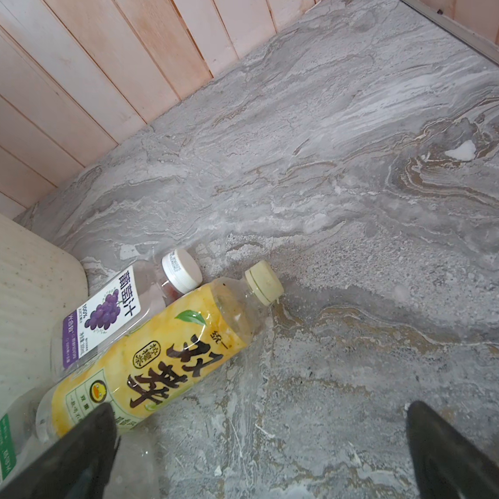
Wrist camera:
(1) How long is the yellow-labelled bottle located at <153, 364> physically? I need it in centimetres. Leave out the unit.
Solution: 21.0
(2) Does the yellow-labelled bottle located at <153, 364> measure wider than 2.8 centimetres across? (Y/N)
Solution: Y
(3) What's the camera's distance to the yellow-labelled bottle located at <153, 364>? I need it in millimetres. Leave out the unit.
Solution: 208
